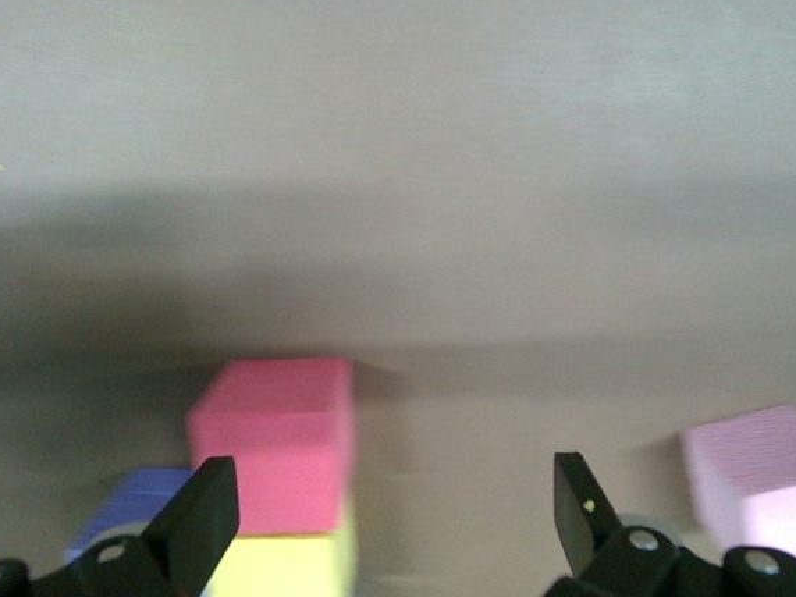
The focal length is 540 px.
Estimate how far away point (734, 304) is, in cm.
28.2
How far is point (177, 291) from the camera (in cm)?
27.1
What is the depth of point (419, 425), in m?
0.293
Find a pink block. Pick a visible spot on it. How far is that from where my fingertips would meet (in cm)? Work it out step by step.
Where the fingertips would meet: pixel (397, 461), depth ≈ 16.4 cm
Pink block: pixel (273, 415), depth ≈ 22.2 cm
Forward = object depth − fingertip depth = 22.2 − 16.4 = 5.8 cm
Right of the fingertips ≈ -5.5 cm
Down from the fingertips ≈ 0.2 cm
Distance = √(forward² + right² + down²) = √(5.8² + (-5.5)² + 0.2²) = 8.0 cm
